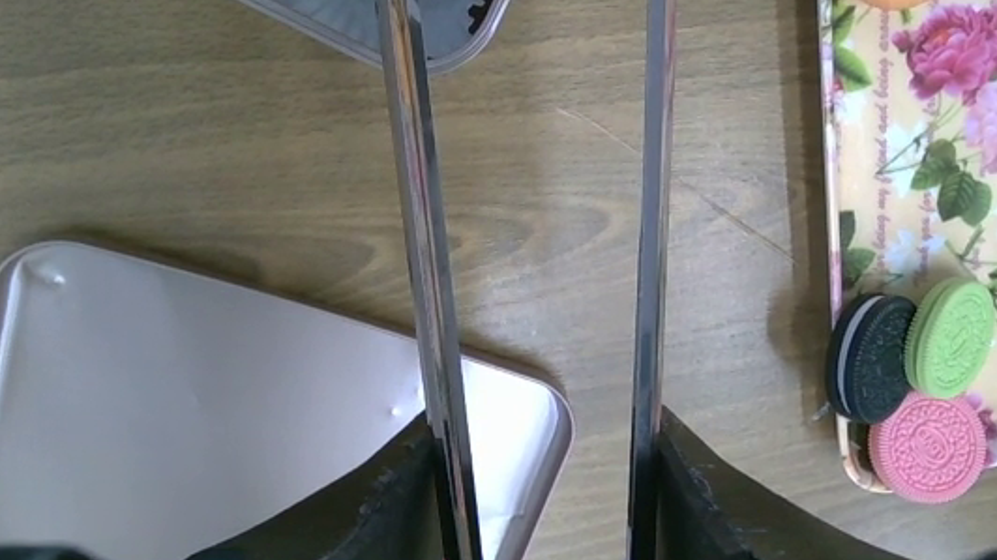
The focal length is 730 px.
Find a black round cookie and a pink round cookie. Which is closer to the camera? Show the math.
Black round cookie: pixel (866, 358), depth ≈ 24.4 cm
Pink round cookie: pixel (928, 450), depth ≈ 27.7 cm
Comparison: 24.4 < 27.7
Closer: black round cookie
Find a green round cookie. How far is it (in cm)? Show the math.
Pixel: (952, 328)
Edge pixels: (931, 395), (970, 280)
Apparent span = sqrt((970 - 931)^2 + (395 - 280)^2) = 121 px
True span ≈ 4.3 cm
Depth = focal length * true span / apparent span = 730 * 4.3 / 121 = 25.9 cm
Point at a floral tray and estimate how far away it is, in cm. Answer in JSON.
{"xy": [986, 109], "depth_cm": 24.7}
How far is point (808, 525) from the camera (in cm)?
8.7
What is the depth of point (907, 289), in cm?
26.8
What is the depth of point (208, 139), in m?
0.216
